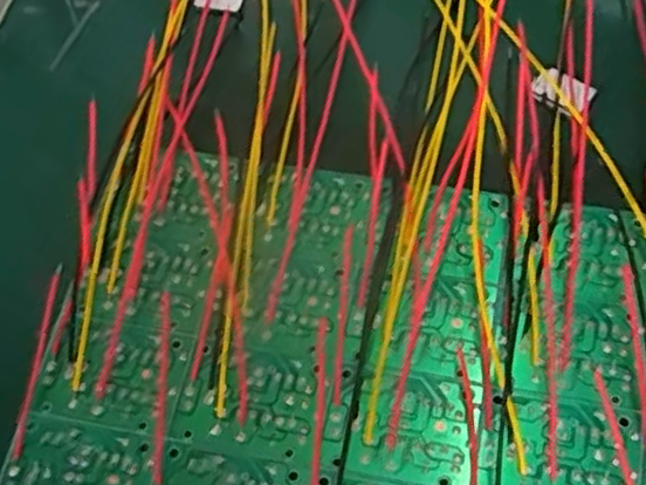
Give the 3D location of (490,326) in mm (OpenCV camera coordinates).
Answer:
(40, 20, 187)

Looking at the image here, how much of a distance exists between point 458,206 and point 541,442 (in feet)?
0.207

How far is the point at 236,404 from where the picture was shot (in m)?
0.183

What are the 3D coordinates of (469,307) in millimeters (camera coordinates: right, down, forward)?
(35, 16, 190)

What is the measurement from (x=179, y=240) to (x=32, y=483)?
0.068m

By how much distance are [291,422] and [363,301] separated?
0.112ft

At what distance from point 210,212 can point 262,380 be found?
4.8 centimetres

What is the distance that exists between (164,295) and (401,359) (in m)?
0.061

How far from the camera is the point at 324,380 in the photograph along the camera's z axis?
184 millimetres

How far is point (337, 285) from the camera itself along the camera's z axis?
19.6 cm

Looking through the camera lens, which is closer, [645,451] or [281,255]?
[645,451]

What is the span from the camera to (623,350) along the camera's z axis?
7.16 inches

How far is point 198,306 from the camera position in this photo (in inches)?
7.72

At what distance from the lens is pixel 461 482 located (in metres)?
0.170

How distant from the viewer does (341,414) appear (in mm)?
180

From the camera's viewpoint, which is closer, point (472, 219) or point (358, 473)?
point (358, 473)

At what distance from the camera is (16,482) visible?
0.178 meters

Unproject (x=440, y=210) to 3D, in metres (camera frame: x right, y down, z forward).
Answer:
(0.030, -0.008, 0.204)

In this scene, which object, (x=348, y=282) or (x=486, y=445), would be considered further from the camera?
(x=348, y=282)

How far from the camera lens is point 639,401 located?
0.576ft

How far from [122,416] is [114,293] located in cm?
3.2
